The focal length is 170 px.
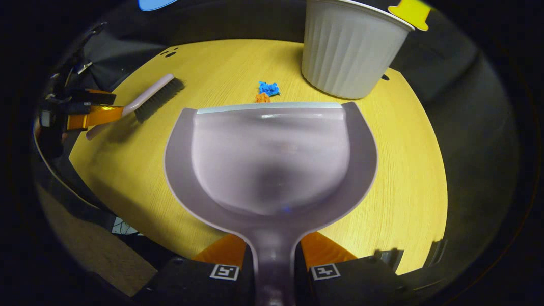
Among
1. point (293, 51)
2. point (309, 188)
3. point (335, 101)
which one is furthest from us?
point (293, 51)

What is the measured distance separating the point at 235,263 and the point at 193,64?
1.831 ft

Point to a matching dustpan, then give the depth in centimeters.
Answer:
(273, 155), 17.4 centimeters

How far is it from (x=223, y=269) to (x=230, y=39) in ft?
2.59

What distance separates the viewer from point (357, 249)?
0.526 feet

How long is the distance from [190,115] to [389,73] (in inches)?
23.59

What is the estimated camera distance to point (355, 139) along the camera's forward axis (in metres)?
0.16

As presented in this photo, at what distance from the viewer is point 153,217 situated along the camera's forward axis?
0.599ft

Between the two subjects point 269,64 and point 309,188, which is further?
point 269,64

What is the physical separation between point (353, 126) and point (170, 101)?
1.227 feet

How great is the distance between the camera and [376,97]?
30.7cm

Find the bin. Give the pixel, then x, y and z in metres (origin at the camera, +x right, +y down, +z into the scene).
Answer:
[349, 48], at (0.119, -0.186, 0.182)

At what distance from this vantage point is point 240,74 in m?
0.35

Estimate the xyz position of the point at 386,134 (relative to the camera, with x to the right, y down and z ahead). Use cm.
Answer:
(21.9, -4.0, 25.3)

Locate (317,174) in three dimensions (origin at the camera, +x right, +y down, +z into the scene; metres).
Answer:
(0.047, 0.026, 0.163)

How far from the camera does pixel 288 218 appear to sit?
14.3cm

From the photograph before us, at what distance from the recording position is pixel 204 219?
111mm

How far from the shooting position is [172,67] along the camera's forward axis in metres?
0.41

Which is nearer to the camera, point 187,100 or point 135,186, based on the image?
point 135,186
